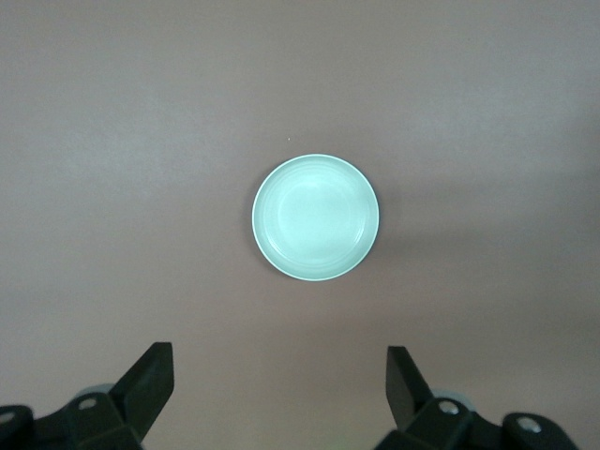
Operator: What's the actual width across the pale mint-green button?
a. 18.0 cm b. 25.8 cm
Robot: a
Operator: Where along the depth axis is the pale mint-green button, counting from the camera?
a. 53.6 cm b. 114.0 cm
Robot: a
